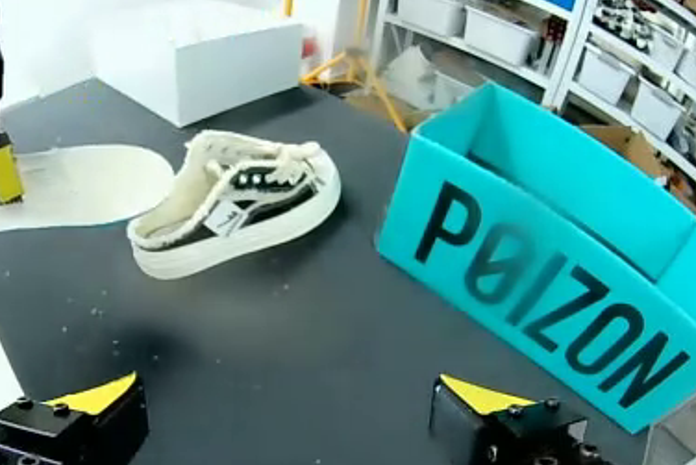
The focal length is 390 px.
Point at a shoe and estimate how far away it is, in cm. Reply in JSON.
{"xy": [237, 201], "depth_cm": 38.6}
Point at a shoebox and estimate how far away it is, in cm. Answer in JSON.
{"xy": [550, 289], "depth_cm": 29.9}
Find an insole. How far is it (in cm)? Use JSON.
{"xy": [60, 188], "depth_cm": 26.7}
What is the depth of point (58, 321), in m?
0.34
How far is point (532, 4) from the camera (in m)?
1.47
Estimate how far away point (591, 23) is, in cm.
126.3
